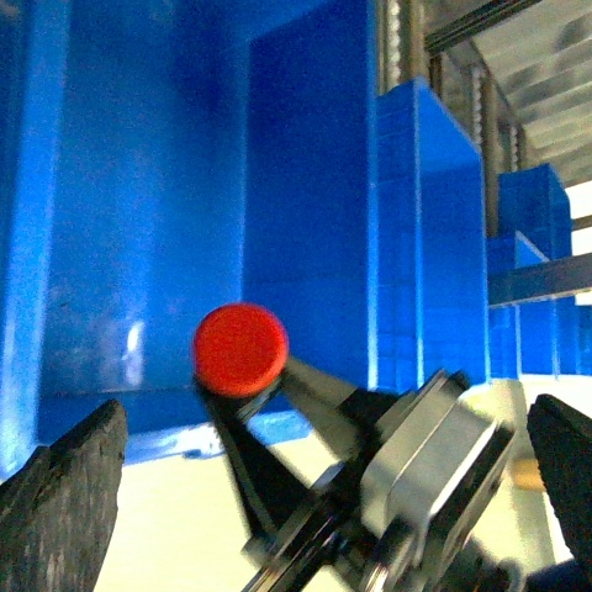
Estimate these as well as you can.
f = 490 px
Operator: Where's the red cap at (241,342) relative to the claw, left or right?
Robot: left
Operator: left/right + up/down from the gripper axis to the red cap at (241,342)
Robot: 0.8 inches left / 1.5 inches down
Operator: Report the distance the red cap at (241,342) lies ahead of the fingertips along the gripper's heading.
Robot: about 3.0 inches
